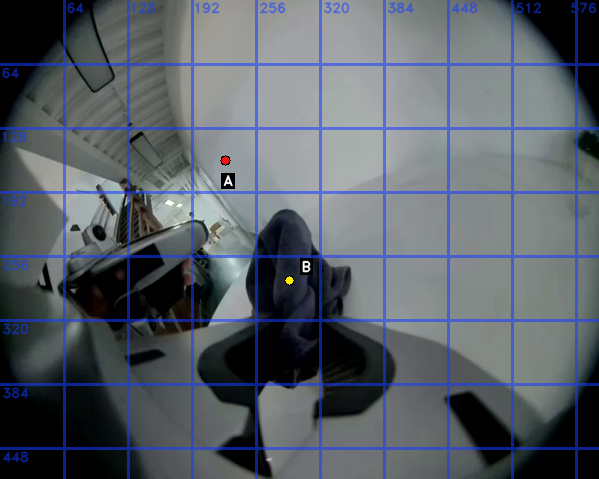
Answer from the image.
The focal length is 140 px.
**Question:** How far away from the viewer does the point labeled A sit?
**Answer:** 1149 mm.

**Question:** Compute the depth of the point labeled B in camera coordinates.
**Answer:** 103 mm.

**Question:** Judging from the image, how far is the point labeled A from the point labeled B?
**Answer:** 1493 mm.

